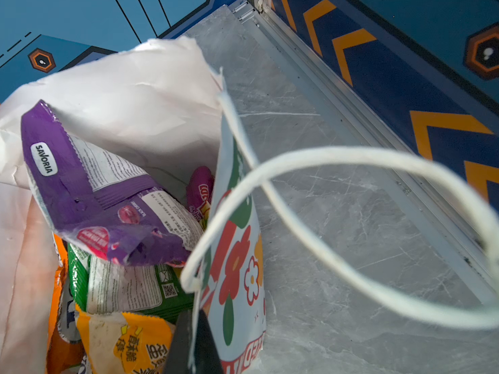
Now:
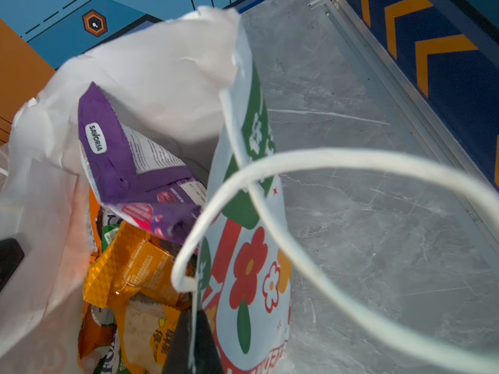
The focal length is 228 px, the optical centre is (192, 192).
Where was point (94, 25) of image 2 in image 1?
[41, 62]
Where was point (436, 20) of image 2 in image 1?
[342, 19]
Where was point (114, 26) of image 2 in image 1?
[62, 61]
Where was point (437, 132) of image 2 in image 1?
[365, 116]
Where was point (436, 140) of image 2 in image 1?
[364, 123]
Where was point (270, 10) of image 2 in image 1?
[207, 28]
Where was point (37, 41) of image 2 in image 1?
out of view
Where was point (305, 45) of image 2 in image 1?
[239, 55]
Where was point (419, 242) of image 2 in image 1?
[358, 218]
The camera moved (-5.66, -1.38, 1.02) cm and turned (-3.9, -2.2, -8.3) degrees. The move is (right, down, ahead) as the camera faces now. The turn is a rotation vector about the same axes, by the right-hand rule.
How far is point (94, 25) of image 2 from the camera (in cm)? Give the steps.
In image 1: (41, 62)
Lens distortion: small, but non-square pixels can throw off triangulation
Estimated depth: about 44.5 cm
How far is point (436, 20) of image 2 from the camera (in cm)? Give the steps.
In image 1: (342, 19)
Lens distortion: small, but non-square pixels can throw off triangulation
Estimated depth: about 30.5 cm
